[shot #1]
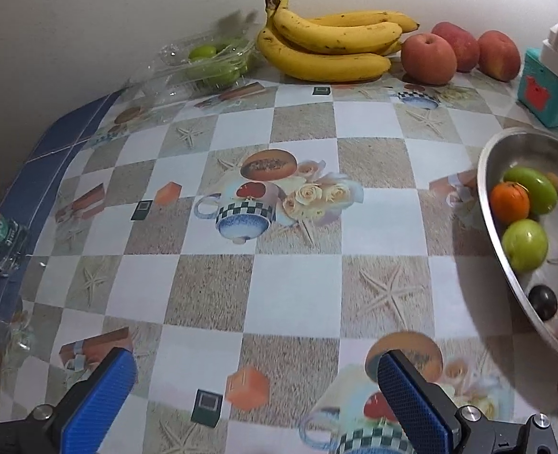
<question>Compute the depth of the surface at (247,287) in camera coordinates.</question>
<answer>21.4 centimetres or so.</answer>
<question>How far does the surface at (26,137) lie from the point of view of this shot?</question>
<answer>I'd estimate 57.8 centimetres.</answer>
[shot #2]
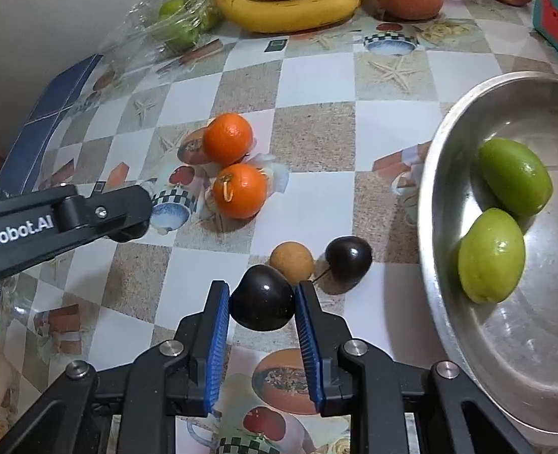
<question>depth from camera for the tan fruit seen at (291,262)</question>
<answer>Its depth is about 17.4 centimetres.</answer>
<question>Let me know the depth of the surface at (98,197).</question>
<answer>Approximately 11.9 centimetres.</answer>
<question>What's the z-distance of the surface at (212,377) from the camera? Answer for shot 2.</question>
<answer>I'd say 7.3 centimetres.</answer>
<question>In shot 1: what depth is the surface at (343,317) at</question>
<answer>The surface at (343,317) sits about 18.9 centimetres away.</answer>
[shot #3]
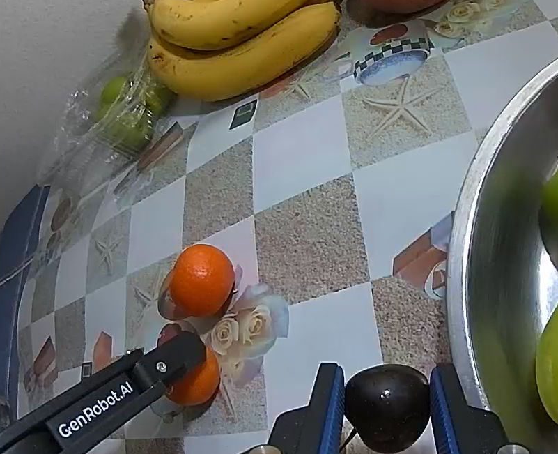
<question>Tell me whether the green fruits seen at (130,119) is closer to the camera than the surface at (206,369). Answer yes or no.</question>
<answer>No</answer>
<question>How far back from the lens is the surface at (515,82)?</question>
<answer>Close to 18.8 centimetres.</answer>
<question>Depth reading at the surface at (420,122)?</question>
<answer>It's roughly 21.3 centimetres from the lens.</answer>
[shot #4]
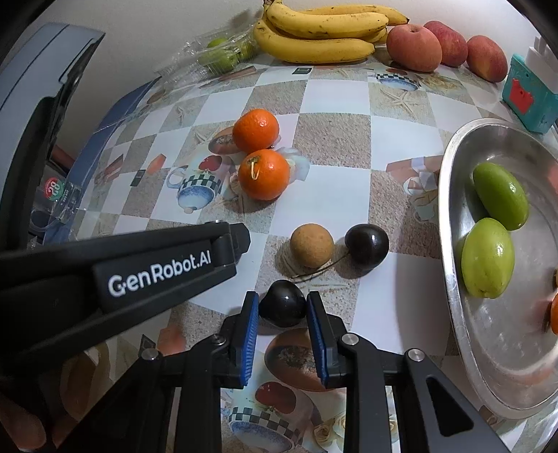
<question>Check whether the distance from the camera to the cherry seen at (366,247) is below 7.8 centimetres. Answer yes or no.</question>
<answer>No</answer>
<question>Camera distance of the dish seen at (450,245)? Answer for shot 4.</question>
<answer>It's about 9.0 centimetres away.</answer>
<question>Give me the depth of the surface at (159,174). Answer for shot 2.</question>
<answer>26.7 centimetres, roughly.</answer>
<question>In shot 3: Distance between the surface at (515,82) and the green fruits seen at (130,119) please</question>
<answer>31.2 centimetres or so.</answer>
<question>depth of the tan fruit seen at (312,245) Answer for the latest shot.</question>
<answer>About 12.3 centimetres.</answer>
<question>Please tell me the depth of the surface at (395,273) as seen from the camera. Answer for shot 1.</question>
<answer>It's about 19.9 centimetres away.</answer>
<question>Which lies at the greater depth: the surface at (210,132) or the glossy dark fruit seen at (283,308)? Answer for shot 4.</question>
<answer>My answer is the surface at (210,132).</answer>
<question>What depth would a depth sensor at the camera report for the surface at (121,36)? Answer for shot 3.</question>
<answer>It's 43.4 centimetres away.</answer>
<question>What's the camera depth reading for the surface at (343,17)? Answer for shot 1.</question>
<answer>Looks like 31.6 centimetres.</answer>
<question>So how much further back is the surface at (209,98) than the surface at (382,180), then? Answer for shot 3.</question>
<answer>11.9 centimetres farther.</answer>
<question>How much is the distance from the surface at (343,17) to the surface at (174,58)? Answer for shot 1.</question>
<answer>That's roughly 28.7 centimetres.</answer>
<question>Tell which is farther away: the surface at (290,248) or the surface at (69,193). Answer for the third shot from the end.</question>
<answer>That's the surface at (290,248).</answer>
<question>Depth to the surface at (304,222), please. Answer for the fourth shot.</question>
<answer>That's 15.4 centimetres.</answer>
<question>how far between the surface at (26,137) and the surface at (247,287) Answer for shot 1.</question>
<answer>83.6 centimetres or so.</answer>
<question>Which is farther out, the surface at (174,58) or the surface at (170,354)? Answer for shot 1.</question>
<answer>The surface at (174,58), by depth.</answer>
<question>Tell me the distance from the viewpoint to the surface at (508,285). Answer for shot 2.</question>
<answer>I'd say 12.1 centimetres.</answer>
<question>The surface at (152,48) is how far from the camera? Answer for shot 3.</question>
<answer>It's about 34.0 centimetres away.</answer>
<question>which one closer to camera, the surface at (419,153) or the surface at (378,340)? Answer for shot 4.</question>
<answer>Closer: the surface at (378,340)</answer>
